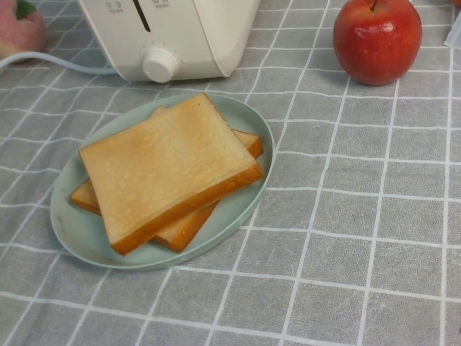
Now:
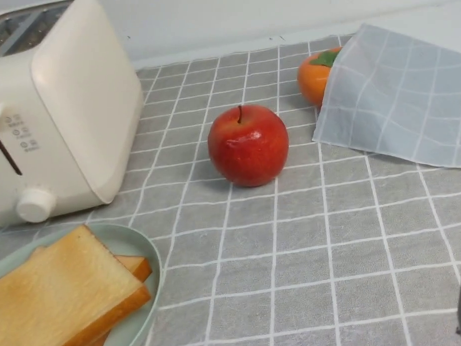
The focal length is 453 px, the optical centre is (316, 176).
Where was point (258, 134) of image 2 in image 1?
[391, 26]
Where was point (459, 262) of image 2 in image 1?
out of view
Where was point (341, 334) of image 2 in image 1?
[449, 255]
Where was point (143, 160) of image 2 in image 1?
[262, 38]
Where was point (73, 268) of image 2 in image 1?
[192, 133]
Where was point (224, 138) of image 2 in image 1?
[354, 25]
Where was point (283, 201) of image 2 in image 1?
[402, 106]
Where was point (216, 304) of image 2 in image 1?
[322, 197]
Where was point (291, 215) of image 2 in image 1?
[410, 123]
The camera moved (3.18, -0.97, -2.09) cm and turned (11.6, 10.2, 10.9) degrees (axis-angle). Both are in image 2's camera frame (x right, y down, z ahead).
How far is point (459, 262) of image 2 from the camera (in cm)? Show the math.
Match in image 1: out of view, so can't triangulate
Depth by eye: about 36.0 cm
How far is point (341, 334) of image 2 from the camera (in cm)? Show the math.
Match in image 1: (449, 255)
Lens distortion: small
Without the rotation = (449, 255) rotated by (-11.6, -10.2, -10.9) degrees = (391, 329)
Shift in x = 391 - 341 = 50 px
Pixels from centre = 391 - 316 = 75 px
Depth = (focal length * move right - pixels from centre * move ahead) / shift = (453 * 3.18 - 75 * (-2.09)) / 50 = (1440.54 - (-156.75)) / 50 = 1597.29 / 50 = 31.9 cm
